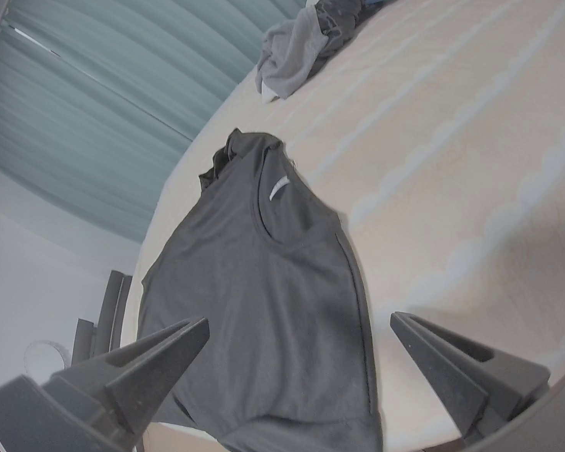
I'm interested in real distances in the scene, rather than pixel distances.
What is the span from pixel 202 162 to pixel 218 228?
418mm

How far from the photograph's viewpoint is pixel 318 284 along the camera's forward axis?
0.143 metres

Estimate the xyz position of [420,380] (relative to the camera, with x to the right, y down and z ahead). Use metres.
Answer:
(0.072, 0.084, 0.076)

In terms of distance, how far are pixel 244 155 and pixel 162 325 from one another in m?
0.365

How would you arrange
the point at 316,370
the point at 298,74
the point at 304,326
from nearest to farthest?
the point at 316,370 < the point at 304,326 < the point at 298,74

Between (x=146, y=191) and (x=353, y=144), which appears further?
(x=146, y=191)

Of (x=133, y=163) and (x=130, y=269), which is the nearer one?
(x=133, y=163)

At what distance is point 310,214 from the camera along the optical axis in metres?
0.182

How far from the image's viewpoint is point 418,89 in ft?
0.462

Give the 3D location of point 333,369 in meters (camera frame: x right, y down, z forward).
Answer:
(0.031, 0.089, 0.106)

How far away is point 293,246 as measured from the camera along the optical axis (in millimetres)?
180

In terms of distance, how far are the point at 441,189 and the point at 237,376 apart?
0.227 m

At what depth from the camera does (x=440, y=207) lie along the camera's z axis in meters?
0.102

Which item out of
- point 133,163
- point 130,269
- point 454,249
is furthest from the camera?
point 130,269

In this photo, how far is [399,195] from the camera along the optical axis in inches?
4.98

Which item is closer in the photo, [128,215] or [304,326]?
[304,326]

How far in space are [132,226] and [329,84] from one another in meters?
2.584

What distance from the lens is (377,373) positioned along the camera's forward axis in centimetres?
9.2

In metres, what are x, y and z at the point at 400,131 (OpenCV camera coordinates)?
(0.100, -0.081, 0.143)

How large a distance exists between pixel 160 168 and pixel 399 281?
6.646 feet

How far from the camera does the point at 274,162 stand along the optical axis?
10.33 inches

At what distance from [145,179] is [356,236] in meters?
2.110

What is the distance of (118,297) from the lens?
178.4 cm
